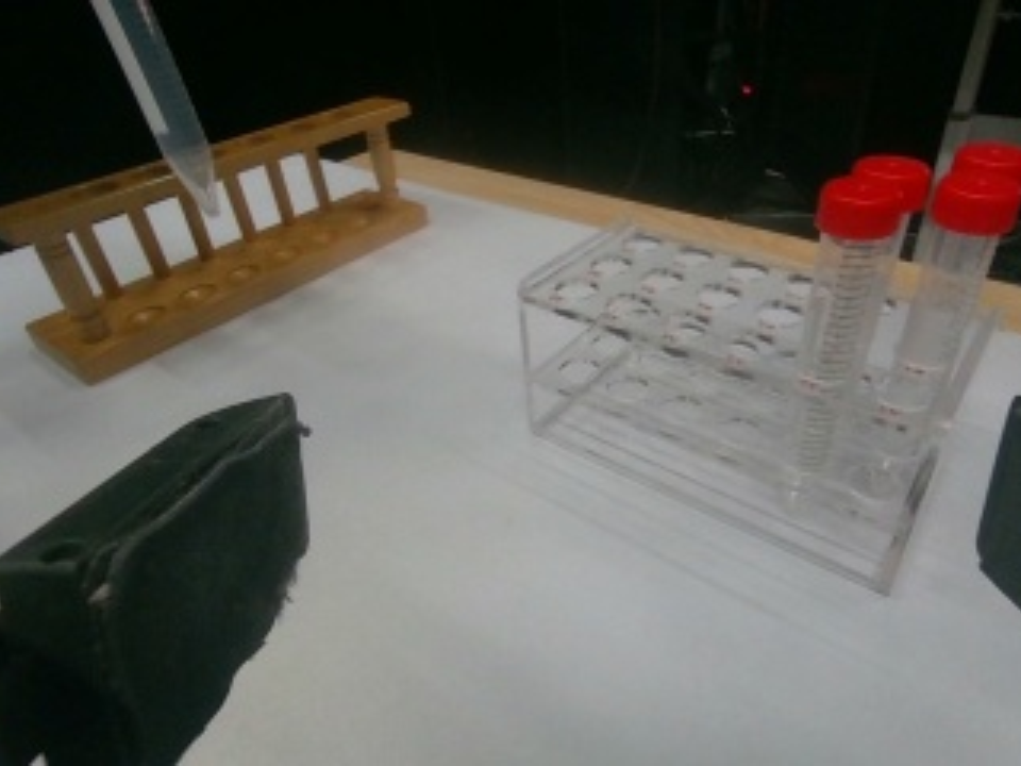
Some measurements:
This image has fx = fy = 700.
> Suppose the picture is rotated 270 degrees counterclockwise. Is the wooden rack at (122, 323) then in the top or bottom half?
top
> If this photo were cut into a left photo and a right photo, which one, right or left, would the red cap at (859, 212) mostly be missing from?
left
